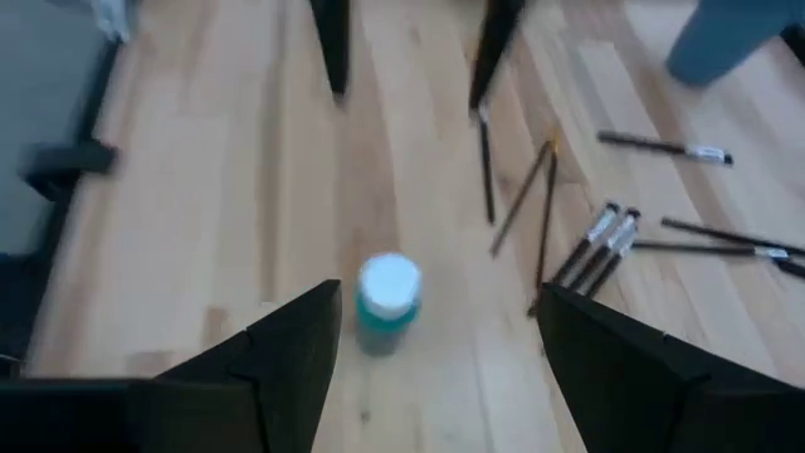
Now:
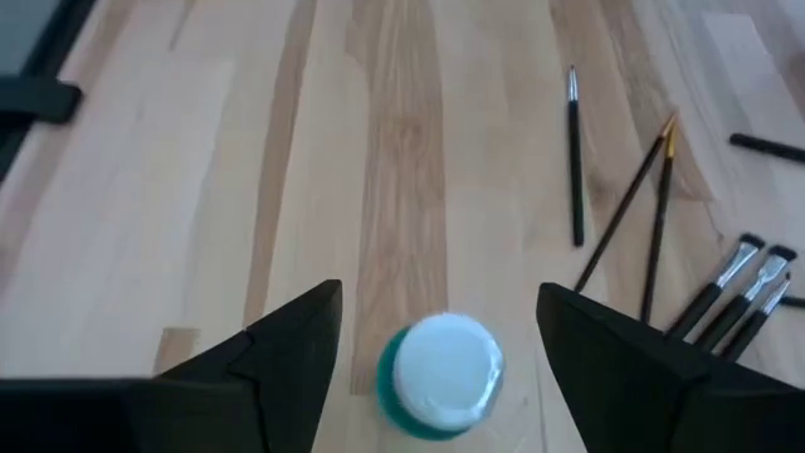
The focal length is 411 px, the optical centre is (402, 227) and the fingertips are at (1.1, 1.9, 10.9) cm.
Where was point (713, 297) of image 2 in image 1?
[586, 248]
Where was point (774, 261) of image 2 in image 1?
[626, 220]
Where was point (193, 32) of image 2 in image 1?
[196, 95]
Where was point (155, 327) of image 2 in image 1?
[196, 308]
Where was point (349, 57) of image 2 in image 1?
[316, 101]
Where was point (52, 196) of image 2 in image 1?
[114, 229]
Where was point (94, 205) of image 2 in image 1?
[146, 232]
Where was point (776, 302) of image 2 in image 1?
[628, 247]
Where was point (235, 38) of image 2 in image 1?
[229, 97]
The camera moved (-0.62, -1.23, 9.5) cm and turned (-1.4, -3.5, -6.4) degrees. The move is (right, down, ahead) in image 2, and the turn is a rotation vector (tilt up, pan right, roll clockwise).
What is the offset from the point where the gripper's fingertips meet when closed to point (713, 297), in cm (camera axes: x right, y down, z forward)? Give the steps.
Same point in image 1: (586, 248)
Lens distortion: small
Without the rotation = (586, 248) rotated by (1.4, 3.5, 6.4) degrees = (614, 261)
Shift in x = 614 − 713 = -99 px
Pixels from centre = 614 − 402 = 212 px
Depth = (focal length × move right − pixels from centre × move ahead) ÷ shift = (411 × (-0.62) − 212 × 9.5) ÷ (-99) = (-254.82 − 2014) ÷ (-99) = -2268.82 ÷ (-99) = 22.9 cm
Right of the camera ≈ 17.6 cm
Down from the camera ≈ 3.9 cm
Offset = (right, down, depth) − fingertips = (17.6, 3.9, 22.9) − (1.1, 1.9, 10.9) = (16.5, 2.0, 12.0) cm
If I closed now, would that point be between the fingertips? no
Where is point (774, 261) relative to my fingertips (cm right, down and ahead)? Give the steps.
Same point in image 1: (626, 220)
Lens distortion: small
Without the rotation = (626, 220) rotated by (1.4, 3.5, 6.4) degrees = (660, 237)
Shift in x = 660 − 774 = -114 px
Pixels from centre = 660 − 402 = 258 px
Depth = (focal length × move right − pixels from centre × move ahead) ÷ shift = (411 × (-0.62) − 258 × 9.5) ÷ (-114) = (-254.82 − 2451) ÷ (-114) = -2705.82 ÷ (-114) = 23.7 cm
Right of the camera ≈ 21.7 cm
Down from the camera ≈ 1.9 cm
Offset = (right, down, depth) − fingertips = (21.7, 1.9, 23.7) − (1.1, 1.9, 10.9) = (20.6, 0.0, 12.8) cm
If I closed now, would that point be between the fingertips? no
